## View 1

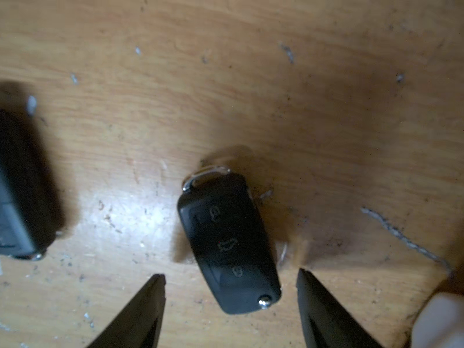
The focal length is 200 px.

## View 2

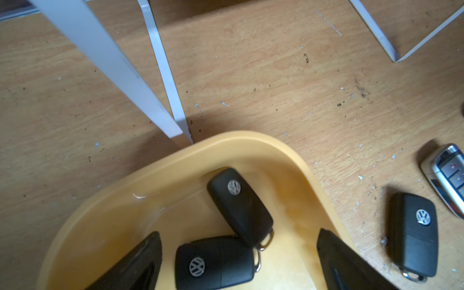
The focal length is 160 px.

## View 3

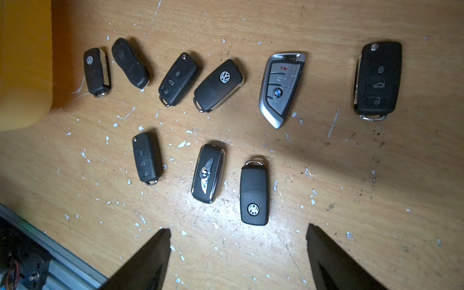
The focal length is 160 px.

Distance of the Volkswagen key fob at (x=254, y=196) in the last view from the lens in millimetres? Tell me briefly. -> Somewhere near 181 millimetres.
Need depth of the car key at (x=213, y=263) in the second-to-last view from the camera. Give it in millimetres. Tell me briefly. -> That's 126 millimetres.
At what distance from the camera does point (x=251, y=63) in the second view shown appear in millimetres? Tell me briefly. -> Close to 201 millimetres.
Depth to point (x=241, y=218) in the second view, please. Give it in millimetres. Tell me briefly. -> It's roughly 127 millimetres from the lens.
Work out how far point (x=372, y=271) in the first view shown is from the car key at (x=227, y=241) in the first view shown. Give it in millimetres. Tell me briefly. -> Close to 80 millimetres.
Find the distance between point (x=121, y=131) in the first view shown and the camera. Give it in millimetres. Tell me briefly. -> 84 millimetres, roughly.
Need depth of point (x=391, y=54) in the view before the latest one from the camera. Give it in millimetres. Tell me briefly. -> Looks like 212 millimetres.
